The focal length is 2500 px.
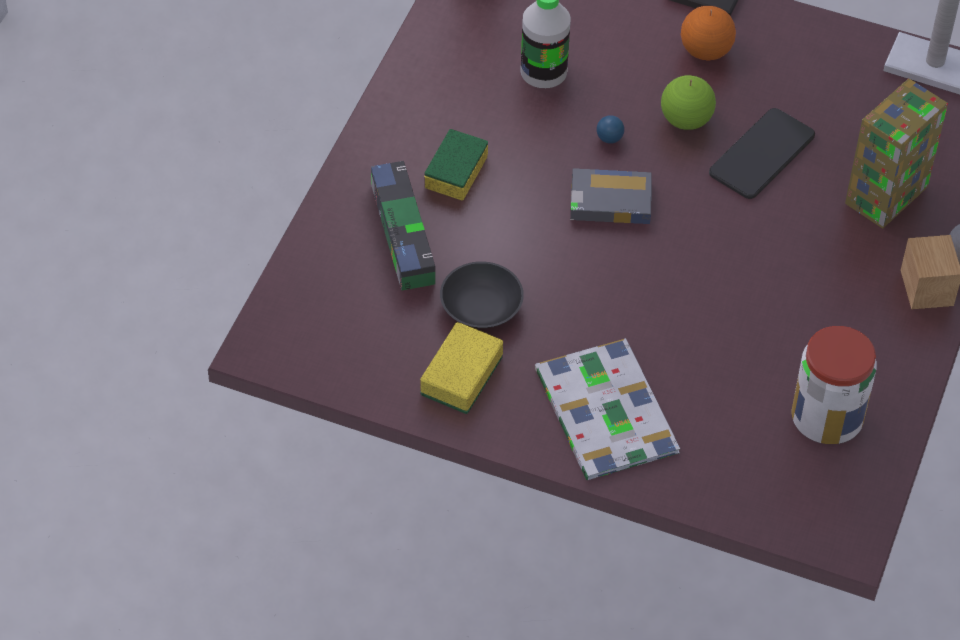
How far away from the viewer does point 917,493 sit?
4.062 m

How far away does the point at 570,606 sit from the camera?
3922mm

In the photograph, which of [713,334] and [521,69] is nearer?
[713,334]

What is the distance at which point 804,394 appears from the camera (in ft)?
9.881

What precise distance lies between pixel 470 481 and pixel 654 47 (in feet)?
2.995

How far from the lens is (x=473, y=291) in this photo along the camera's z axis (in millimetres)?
3191

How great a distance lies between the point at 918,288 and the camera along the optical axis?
3.157 meters

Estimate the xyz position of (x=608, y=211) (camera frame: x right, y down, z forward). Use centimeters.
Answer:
(16.7, -14.1, 325.3)

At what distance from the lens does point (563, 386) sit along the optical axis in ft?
10.159

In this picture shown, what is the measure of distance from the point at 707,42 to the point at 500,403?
0.636 m

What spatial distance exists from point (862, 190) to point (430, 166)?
1.847 ft

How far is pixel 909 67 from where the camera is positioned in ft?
11.240

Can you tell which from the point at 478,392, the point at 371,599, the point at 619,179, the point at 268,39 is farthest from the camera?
the point at 268,39

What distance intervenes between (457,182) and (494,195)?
0.059 meters

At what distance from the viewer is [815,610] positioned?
12.877 feet

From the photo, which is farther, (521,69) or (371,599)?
(371,599)

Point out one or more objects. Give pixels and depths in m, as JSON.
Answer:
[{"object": "ball", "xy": [610, 129], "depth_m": 3.324}]

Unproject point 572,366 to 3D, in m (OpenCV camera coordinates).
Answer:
(0.115, 0.058, 3.115)
